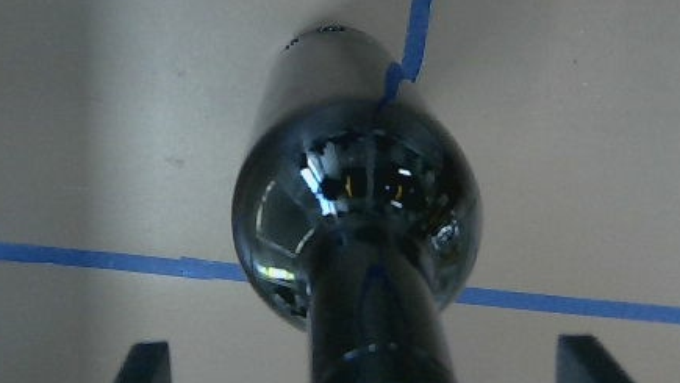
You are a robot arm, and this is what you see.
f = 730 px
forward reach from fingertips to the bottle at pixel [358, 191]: 3 centimeters
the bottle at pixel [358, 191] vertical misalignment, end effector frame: 3 centimeters up
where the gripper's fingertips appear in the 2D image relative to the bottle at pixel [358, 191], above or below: below
